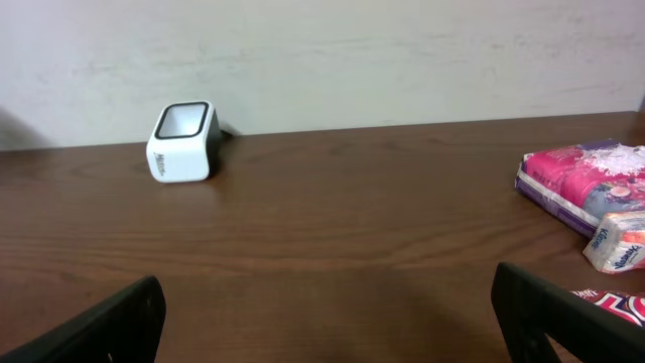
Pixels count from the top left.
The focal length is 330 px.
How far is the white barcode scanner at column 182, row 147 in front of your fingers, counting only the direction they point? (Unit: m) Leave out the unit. 0.363
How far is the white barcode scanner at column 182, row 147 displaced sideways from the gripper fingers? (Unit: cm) left: 19.5
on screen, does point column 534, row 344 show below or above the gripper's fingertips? below
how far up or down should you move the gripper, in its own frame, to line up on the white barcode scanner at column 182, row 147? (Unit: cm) down: 7.8
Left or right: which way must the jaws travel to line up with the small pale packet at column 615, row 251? right
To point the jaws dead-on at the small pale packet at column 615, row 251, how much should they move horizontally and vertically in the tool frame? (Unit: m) right: 0.252 and down: 0.100
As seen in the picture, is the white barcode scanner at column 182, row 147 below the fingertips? no
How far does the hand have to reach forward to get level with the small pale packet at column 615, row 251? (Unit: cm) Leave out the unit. 15.7
